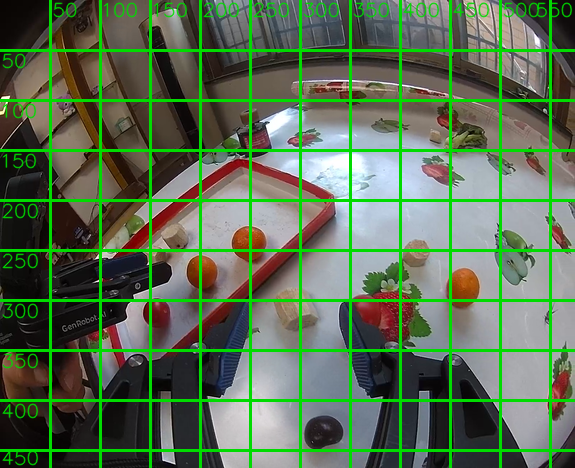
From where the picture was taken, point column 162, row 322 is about 19.2 cm away.
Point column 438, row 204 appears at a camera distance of 24.1 cm.
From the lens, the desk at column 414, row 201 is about 25.1 cm away.
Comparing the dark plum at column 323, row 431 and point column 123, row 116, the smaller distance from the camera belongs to the dark plum at column 323, row 431.
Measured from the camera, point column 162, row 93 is 143.1 cm away.
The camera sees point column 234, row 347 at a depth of 8.8 cm.
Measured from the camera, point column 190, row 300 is 22.0 cm away.
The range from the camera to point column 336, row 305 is 19.2 cm.
